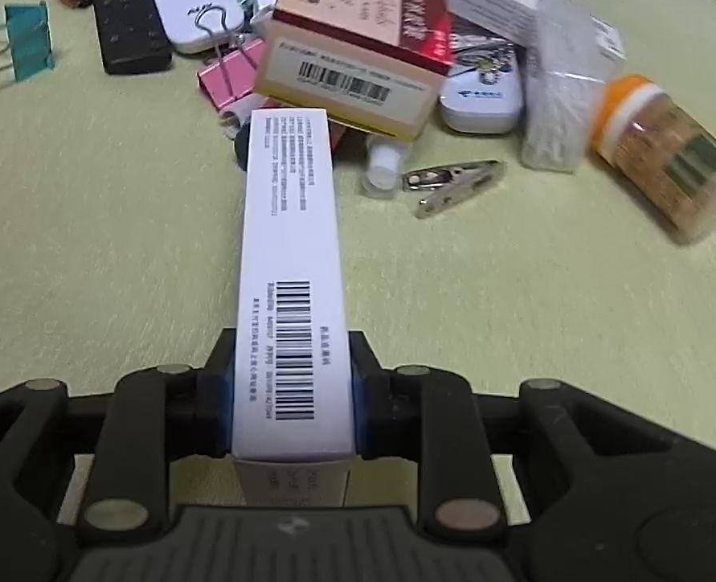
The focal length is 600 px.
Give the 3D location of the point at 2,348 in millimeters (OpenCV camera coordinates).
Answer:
(-125, 24, 186)

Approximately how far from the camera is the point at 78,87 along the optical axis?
0.28 meters

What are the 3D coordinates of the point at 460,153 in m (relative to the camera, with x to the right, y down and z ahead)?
(0.050, -0.065, 0.282)

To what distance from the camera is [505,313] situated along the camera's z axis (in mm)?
228

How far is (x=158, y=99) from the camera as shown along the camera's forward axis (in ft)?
0.95

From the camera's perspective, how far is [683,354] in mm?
219

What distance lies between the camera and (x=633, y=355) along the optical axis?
0.22 meters

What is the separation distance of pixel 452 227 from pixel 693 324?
0.379ft

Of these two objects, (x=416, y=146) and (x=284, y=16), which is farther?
(x=416, y=146)

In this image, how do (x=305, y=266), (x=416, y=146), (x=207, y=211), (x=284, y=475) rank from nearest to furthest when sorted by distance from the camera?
(x=284, y=475)
(x=305, y=266)
(x=207, y=211)
(x=416, y=146)

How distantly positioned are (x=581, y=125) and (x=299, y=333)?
19.5 cm

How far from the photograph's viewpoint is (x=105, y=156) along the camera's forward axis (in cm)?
25.4

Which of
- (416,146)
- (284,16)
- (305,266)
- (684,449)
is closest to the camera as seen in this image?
(684,449)

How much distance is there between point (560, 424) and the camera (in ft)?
0.27

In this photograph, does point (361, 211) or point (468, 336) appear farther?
point (361, 211)

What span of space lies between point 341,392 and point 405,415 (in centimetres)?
1.7

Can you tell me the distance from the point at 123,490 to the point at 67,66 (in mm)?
301

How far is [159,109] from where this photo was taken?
284 millimetres

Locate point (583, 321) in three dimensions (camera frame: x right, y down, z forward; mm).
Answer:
(89, 14, 227)

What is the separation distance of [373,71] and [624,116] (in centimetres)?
12.1

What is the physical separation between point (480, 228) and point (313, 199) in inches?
5.00

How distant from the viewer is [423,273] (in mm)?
240

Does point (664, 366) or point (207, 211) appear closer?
point (664, 366)
